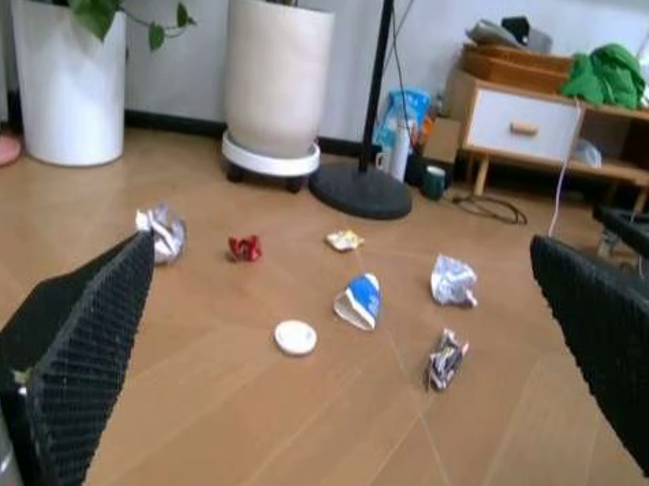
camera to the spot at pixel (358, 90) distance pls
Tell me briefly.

212 cm or so.

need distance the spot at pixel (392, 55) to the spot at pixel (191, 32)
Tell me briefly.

About 93 cm.

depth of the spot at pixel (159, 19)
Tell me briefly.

189 cm from the camera.

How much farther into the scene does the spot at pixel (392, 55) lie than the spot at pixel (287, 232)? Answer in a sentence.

I'd say 67 cm.

